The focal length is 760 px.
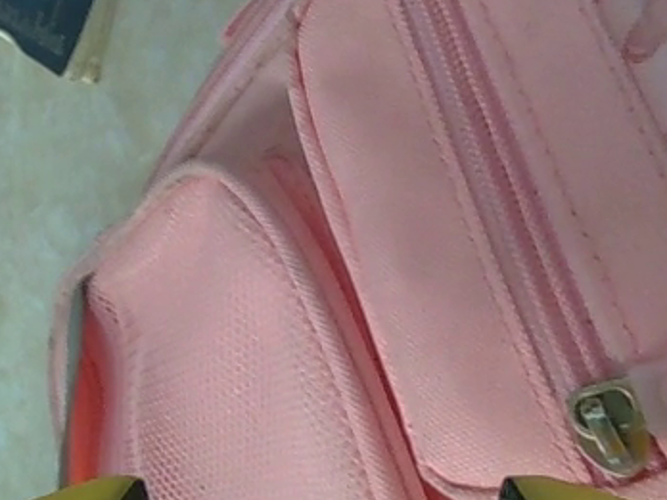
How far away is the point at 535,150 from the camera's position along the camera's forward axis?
12.0cm

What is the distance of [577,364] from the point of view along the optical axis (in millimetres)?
116

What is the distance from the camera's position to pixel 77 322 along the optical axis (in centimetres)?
21.8

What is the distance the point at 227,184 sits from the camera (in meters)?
0.165

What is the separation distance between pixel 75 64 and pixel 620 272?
368 mm

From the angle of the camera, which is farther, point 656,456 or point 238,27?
point 238,27

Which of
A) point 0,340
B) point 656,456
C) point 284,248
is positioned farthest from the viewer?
point 0,340

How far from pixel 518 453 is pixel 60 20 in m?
0.389

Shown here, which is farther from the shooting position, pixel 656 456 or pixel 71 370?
pixel 71 370

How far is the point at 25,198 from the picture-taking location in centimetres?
48.8

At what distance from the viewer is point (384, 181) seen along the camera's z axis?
134 mm

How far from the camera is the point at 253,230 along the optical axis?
0.522 feet

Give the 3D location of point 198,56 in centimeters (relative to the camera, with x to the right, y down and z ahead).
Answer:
(-6.4, -9.2, 35.4)

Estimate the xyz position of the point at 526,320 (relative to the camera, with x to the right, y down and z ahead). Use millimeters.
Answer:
(31, 11, 121)

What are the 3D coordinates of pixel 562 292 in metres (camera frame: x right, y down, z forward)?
(0.035, 0.006, 0.118)

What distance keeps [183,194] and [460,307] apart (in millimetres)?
79

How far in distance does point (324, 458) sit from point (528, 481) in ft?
0.249

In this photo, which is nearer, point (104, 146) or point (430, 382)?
point (430, 382)

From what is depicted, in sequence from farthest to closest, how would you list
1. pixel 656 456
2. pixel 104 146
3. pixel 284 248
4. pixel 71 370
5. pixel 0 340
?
pixel 0 340, pixel 104 146, pixel 71 370, pixel 284 248, pixel 656 456

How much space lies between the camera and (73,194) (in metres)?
0.441

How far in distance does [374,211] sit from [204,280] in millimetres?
62

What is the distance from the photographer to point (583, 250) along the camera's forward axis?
116mm
